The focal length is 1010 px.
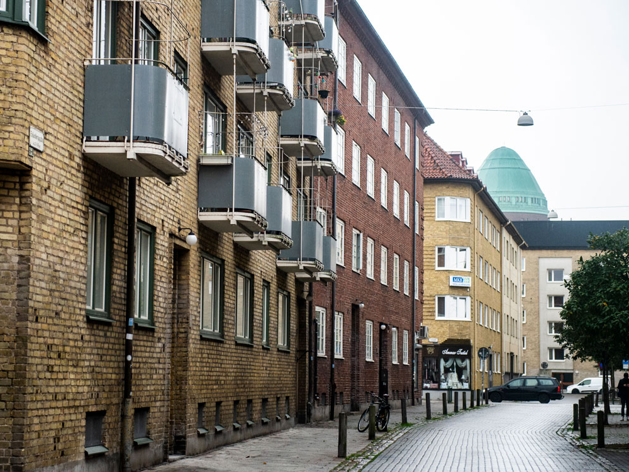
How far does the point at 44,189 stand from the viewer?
37.1 feet

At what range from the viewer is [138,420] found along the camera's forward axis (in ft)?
49.4

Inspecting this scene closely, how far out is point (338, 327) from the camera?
3265 cm

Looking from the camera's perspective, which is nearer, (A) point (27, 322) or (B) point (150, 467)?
(A) point (27, 322)

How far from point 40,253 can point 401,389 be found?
32.3m

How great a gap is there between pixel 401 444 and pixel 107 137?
11.1 meters

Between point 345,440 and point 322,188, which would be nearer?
point 345,440

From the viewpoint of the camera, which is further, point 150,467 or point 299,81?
point 299,81

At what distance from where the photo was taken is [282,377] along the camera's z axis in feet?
83.6

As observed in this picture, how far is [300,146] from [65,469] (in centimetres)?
1438

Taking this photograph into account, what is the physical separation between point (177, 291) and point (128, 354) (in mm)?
3854

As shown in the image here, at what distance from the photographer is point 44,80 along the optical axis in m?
11.4

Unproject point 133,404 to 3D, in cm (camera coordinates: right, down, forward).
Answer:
(-263, 245, 1457)

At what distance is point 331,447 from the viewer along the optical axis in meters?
19.9

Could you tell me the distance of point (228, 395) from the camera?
20250 mm

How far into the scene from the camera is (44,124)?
1140cm

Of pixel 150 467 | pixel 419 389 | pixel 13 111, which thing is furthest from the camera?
pixel 419 389

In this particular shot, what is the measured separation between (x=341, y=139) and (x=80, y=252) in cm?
2090

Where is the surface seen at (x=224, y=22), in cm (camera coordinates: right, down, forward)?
(-165, -390, 1834)

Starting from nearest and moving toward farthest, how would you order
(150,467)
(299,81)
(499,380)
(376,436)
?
(150,467) → (376,436) → (299,81) → (499,380)

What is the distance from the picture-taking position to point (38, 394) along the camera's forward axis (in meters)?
11.0

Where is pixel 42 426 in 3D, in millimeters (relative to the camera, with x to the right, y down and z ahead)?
(-3032, 2121, 11151)

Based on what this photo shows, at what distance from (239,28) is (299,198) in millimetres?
9807
